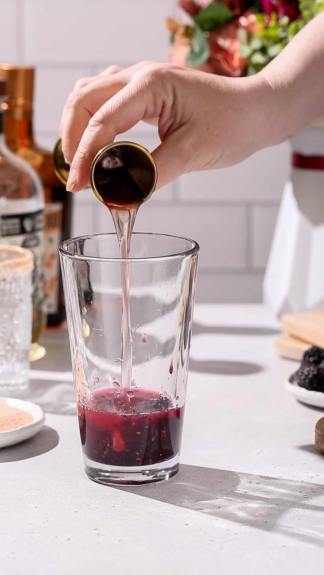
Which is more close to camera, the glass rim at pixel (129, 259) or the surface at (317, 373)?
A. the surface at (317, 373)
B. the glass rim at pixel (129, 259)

B

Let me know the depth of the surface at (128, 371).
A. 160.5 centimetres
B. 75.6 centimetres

B

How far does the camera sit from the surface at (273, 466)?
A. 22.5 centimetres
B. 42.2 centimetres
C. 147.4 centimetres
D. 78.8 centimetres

D

